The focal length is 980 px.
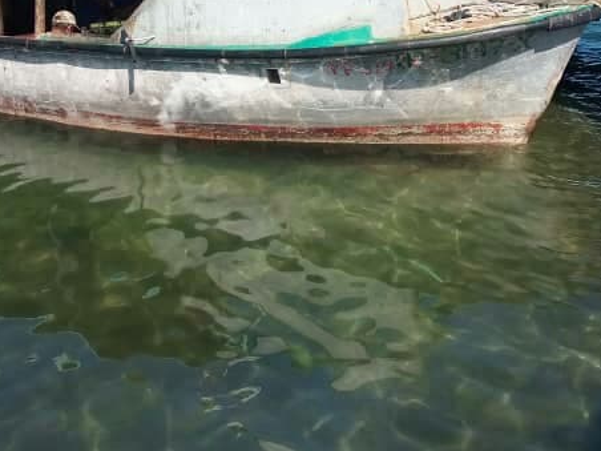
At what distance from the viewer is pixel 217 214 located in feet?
28.8

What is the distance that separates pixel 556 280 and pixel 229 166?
138 inches

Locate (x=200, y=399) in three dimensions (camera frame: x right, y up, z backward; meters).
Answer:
(-0.62, -1.06, -6.22)

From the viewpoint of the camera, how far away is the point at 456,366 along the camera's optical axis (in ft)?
21.4

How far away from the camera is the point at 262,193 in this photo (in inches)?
359

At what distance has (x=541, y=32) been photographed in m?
8.84

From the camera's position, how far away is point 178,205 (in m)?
8.99

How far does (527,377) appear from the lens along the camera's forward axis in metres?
6.39

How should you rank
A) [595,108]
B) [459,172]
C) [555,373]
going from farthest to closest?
1. [595,108]
2. [459,172]
3. [555,373]

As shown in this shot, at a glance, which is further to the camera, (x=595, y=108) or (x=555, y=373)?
(x=595, y=108)

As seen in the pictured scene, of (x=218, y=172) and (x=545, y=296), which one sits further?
(x=218, y=172)

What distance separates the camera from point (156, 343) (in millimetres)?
6826

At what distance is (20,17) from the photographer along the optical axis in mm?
11458

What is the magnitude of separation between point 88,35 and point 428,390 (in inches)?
237

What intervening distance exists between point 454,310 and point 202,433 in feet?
7.17

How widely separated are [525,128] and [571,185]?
2.50 feet

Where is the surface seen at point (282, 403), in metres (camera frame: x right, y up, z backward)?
(-0.11, -1.08, -6.18)

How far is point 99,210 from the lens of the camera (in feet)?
29.2

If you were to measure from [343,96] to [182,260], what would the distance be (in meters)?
2.45

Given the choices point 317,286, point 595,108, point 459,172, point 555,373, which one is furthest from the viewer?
point 595,108

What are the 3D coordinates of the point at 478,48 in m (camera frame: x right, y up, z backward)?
(1.61, 1.61, -8.86)

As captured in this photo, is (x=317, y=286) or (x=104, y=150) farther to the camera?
(x=104, y=150)

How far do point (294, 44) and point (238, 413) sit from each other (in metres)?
4.20
